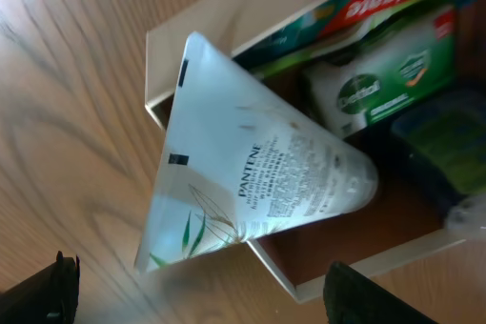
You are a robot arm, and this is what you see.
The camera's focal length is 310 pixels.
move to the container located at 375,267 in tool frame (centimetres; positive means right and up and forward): [12.1, -7.8, 9.4]
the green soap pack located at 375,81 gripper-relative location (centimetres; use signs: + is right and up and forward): [10.5, 4.3, 12.0]
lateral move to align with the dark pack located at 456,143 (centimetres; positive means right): 15.7
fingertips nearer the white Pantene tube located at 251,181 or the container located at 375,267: white Pantene tube
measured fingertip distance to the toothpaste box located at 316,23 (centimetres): 15.9
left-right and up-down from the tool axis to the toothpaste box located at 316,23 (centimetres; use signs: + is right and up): [6.6, 7.5]
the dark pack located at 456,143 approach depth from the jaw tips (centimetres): 10.8
